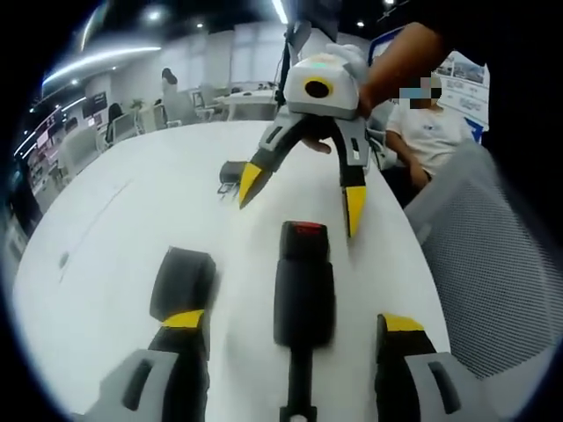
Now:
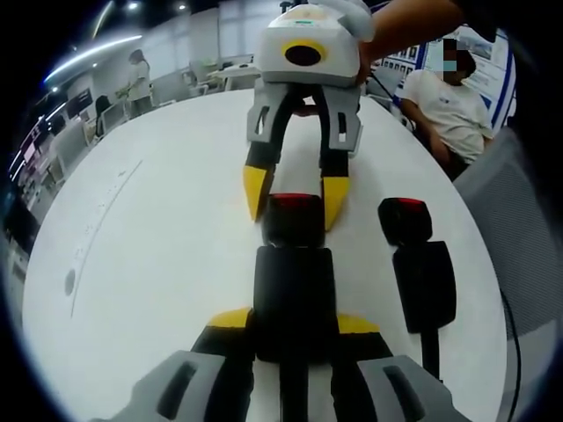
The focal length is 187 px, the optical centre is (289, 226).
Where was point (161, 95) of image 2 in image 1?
[169, 113]
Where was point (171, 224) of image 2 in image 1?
[136, 229]
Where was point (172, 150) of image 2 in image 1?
[154, 174]
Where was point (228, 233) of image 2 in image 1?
[165, 240]
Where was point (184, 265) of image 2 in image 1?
[135, 257]
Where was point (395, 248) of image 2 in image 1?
[286, 266]
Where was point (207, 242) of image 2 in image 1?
[152, 244]
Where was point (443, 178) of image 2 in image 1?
[391, 205]
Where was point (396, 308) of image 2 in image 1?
[266, 316]
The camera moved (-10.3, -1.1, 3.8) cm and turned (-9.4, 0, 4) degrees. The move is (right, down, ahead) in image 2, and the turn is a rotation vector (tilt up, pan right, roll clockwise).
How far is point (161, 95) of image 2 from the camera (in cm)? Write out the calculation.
Match in image 1: (169, 113)
Lens distortion: too large to triangulate
Depth by eye ~ 147.7 cm
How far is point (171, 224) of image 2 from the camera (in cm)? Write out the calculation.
Match in image 1: (136, 229)
Lens distortion: too large to triangulate
Depth by eye ~ 16.8 cm
